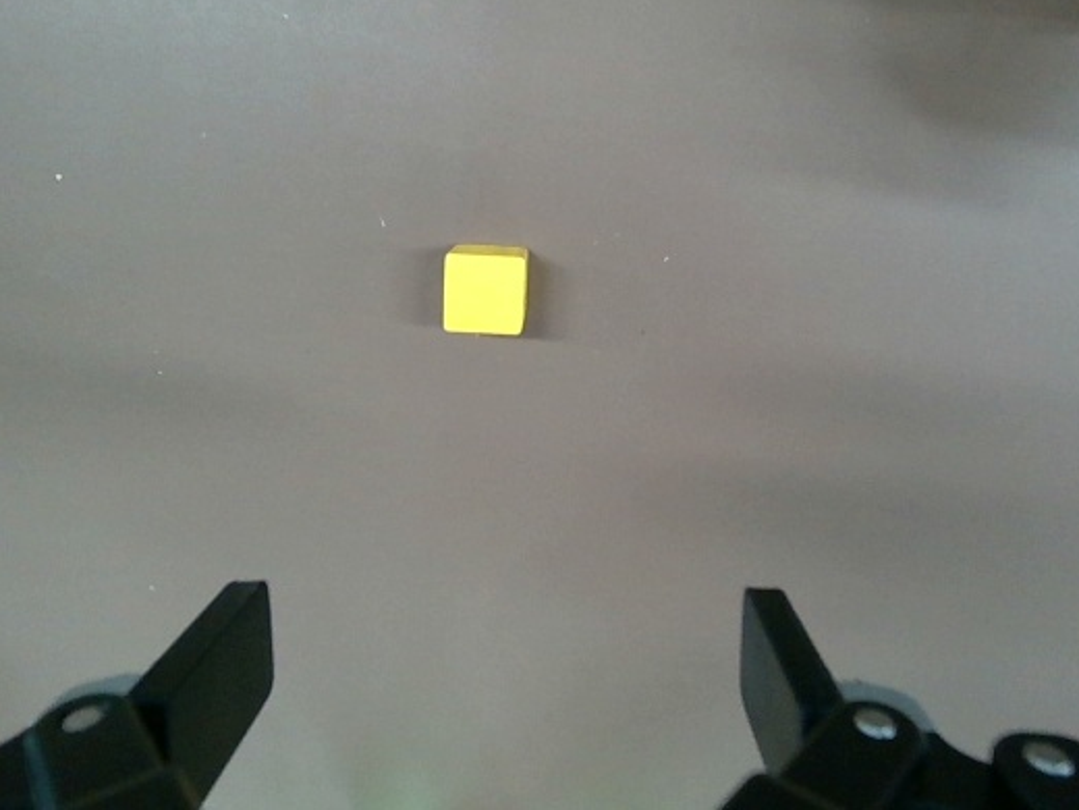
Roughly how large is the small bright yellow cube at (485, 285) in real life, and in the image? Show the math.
True span ≈ 5.6 cm
Edge pixels: (483, 332), (487, 245)
Span in pixels = √((487 - 483)² + (332 - 245)²) = 87 px
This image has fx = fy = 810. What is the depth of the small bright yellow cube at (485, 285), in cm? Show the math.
Distance = focal length × true span / span in pixels = 810 × 5.6 / 87 = 52.1 cm
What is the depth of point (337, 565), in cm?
59.4
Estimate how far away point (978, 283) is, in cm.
54.1
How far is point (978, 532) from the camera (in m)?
0.579
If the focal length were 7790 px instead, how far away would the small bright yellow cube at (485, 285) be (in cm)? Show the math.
Distance = focal length × true span / span in pixels = 7790 × 5.6 / 87 = 501.4 cm
